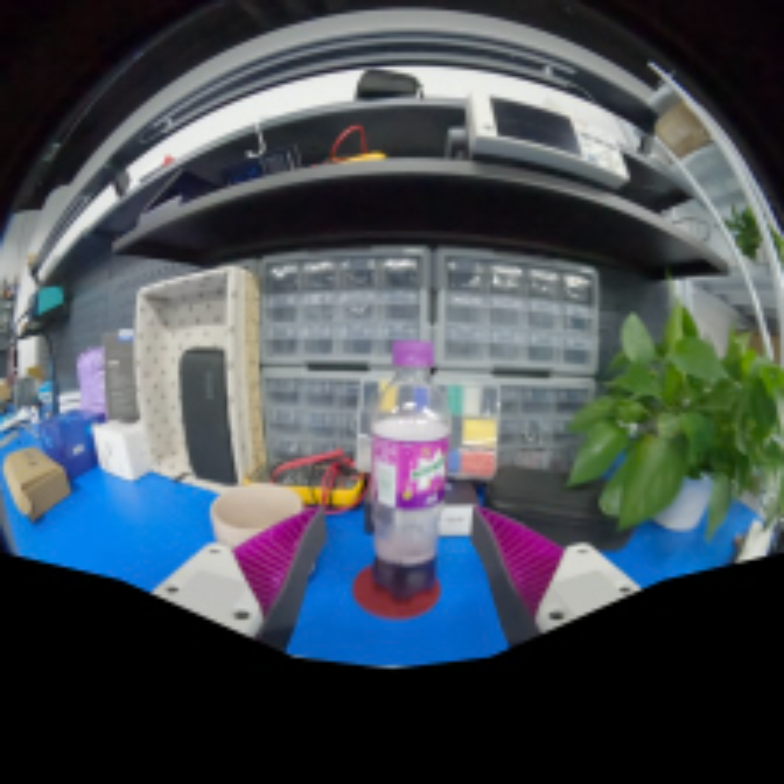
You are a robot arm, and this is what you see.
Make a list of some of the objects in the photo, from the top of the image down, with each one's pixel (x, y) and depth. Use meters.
1. black case: [201, 372], 0.390 m
2. plastic bottle: [411, 425], 0.203 m
3. black case: [544, 502], 0.308 m
4. beige bowl: [239, 516], 0.283 m
5. red round coaster: [372, 596], 0.249 m

